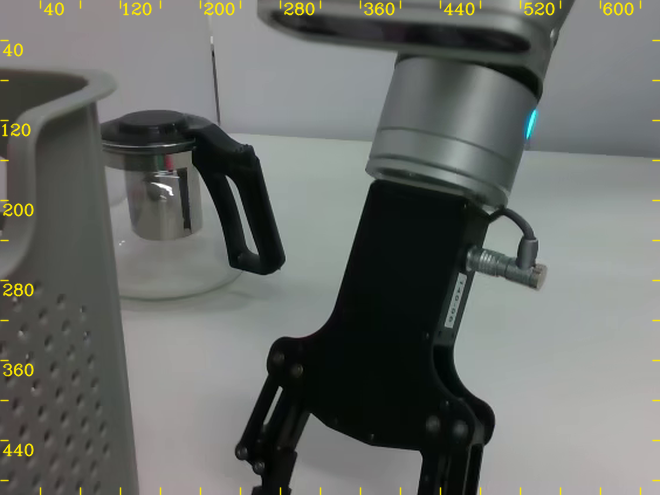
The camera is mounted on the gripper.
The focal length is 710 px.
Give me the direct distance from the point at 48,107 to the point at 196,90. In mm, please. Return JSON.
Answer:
{"estimate_mm": 652}
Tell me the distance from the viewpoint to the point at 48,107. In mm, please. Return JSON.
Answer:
{"estimate_mm": 217}
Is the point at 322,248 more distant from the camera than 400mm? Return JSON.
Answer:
{"estimate": true}
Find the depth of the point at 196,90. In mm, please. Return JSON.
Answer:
{"estimate_mm": 848}
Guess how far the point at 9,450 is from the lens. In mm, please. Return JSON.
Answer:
{"estimate_mm": 221}
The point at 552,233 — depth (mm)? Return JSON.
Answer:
{"estimate_mm": 605}
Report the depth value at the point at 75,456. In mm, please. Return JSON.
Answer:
{"estimate_mm": 257}
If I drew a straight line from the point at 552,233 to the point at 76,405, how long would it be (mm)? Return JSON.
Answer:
{"estimate_mm": 452}
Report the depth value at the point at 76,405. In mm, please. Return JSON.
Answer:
{"estimate_mm": 255}
